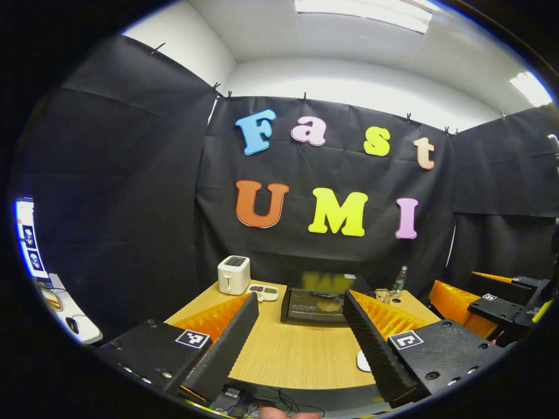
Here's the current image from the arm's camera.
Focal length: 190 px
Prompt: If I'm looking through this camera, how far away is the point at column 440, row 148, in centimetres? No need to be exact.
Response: 90 centimetres

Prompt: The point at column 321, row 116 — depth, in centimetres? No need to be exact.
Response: 107 centimetres

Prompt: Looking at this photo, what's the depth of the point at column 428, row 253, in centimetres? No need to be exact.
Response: 87 centimetres

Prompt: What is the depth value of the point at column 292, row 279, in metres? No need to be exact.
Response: 0.67 metres

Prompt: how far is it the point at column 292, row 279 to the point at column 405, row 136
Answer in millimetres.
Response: 1190 millimetres

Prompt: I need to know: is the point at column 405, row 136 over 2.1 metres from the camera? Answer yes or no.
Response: No

